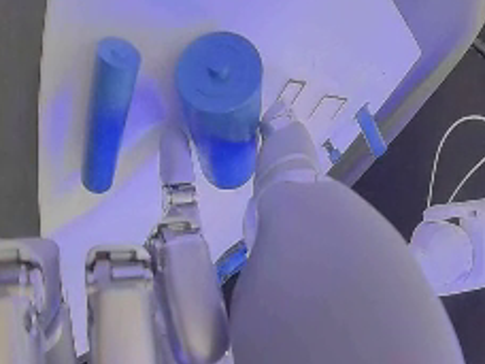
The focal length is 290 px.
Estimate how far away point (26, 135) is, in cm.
8.9
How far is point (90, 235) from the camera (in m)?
0.154
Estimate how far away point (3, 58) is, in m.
0.065
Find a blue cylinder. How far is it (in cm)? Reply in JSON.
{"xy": [113, 75], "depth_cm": 7.8}
